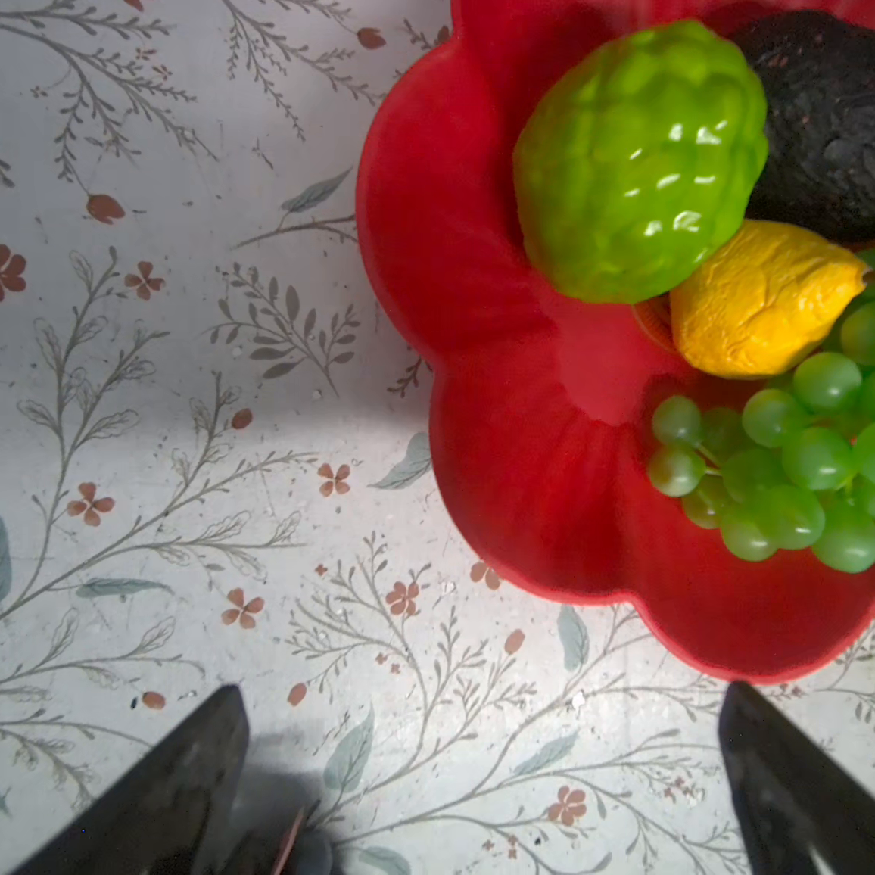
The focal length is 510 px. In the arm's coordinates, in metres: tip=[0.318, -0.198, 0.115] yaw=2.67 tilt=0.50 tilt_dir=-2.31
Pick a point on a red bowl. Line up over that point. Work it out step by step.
Red bowl: pixel (552, 375)
Where the gripper would land: (437, 568)
Error right in the image ≈ 0.044 m
Error up in the image ≈ 0.070 m
Image right, in the arm's axes = (cos(yaw), sin(yaw)) = (cos(2.67), sin(2.67)) = (-0.891, 0.454)
Image up, in the arm's axes = (-sin(yaw), cos(yaw)) = (-0.454, -0.891)
Move = error right × image right + error up × image up = 0.044 × (-0.891, 0.454) + 0.070 × (-0.454, -0.891) = (-0.071, -0.042) m
New position = tip + move = (0.318, -0.198) + (-0.071, -0.042) = (0.247, -0.240) m
Length of the move = √((-0.071)² + (-0.042)²) = 0.082 m
Lined up to begin with (within 0.02 m)? 0.082 ≥ 0.02, so no
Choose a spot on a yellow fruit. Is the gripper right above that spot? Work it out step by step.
Yellow fruit: pixel (760, 305)
Where the gripper would land: (437, 568)
Error right in the image ≈ 0.097 m
Error up in the image ≈ 0.087 m
Image right, in the arm's axes = (cos(yaw), sin(yaw)) = (cos(2.67), sin(2.67)) = (-0.891, 0.454)
Image up, in the arm's axes = (-sin(yaw), cos(yaw)) = (-0.454, -0.891)
Move = error right × image right + error up × image up = 0.097 × (-0.891, 0.454) + 0.087 × (-0.454, -0.891) = (-0.126, -0.033) m
New position = tip + move = (0.318, -0.198) + (-0.126, -0.033) = (0.192, -0.231) m
Length of the move = √((-0.126)² + (-0.033)²) = 0.130 m
Lined up (within 0.02 m)? 0.130 ≥ 0.02, so no
